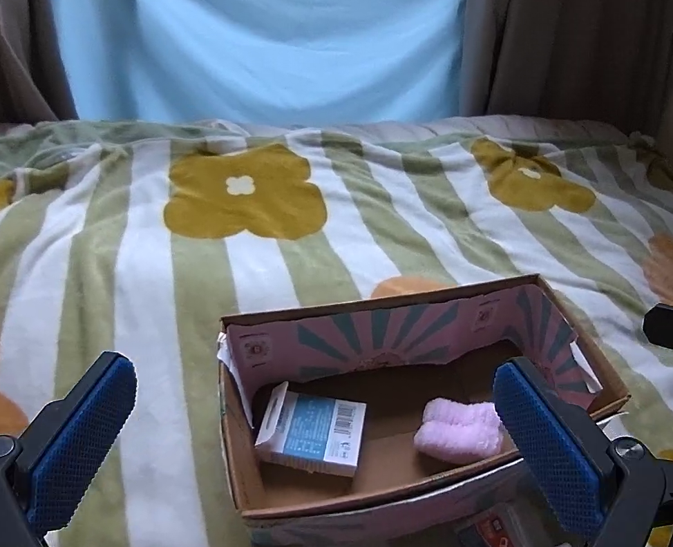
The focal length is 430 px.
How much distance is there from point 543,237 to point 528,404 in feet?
2.042

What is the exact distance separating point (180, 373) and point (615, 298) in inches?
22.28

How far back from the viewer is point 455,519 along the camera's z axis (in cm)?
31.7

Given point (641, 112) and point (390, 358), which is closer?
point (390, 358)

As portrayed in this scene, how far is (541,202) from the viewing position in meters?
0.702

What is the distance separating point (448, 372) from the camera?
426mm

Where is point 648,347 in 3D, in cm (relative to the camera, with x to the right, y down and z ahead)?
(42.4, 11.1, 45.9)

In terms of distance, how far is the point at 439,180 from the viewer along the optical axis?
75.4 centimetres

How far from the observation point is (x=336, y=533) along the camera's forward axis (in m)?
0.281

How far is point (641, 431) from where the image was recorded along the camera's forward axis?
13.84 inches

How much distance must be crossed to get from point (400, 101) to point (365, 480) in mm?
1031

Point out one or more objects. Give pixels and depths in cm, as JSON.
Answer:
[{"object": "blue-and-white carton", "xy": [311, 432], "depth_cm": 34.4}, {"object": "blue sheet", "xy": [261, 0], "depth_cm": 85.9}, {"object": "open cardboard box", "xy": [388, 512], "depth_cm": 26.4}, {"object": "blanket", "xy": [108, 264], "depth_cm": 44.6}, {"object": "rolled pink cloth", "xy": [457, 428], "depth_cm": 34.4}]

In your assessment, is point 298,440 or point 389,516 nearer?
point 389,516

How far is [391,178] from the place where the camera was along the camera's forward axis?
741 mm

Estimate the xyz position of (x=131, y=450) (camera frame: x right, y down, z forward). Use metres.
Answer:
(-0.178, 0.161, 0.323)

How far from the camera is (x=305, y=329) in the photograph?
1.200 ft

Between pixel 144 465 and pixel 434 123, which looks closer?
pixel 144 465

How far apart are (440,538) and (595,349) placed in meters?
0.213
